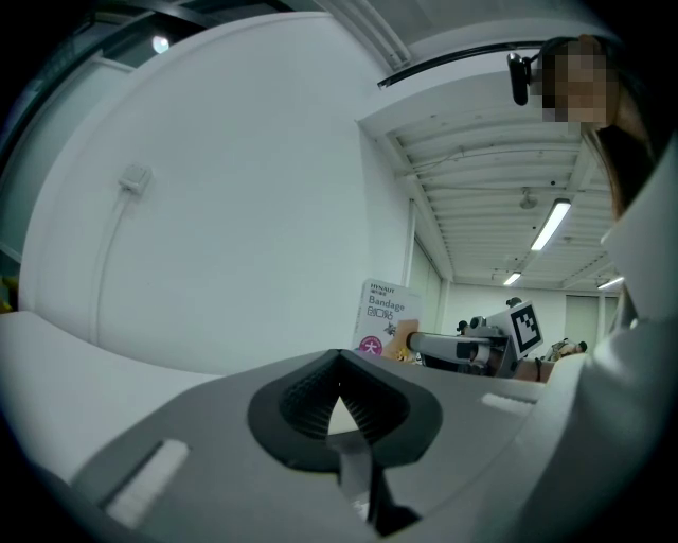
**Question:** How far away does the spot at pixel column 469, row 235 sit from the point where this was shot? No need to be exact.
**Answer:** 238 centimeters

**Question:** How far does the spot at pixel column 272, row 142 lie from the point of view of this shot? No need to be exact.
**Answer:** 56 centimeters

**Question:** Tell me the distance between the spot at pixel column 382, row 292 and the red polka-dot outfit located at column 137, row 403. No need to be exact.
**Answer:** not found

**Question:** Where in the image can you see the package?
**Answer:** column 386, row 319

